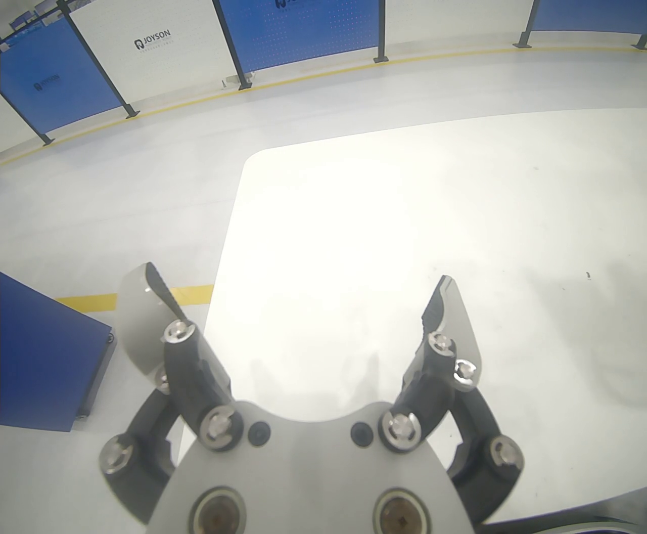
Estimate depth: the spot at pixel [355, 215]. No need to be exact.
15 inches

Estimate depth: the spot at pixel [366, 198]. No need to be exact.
16 inches

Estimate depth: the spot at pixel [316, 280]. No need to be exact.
13 inches

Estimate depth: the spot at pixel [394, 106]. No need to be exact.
73 inches

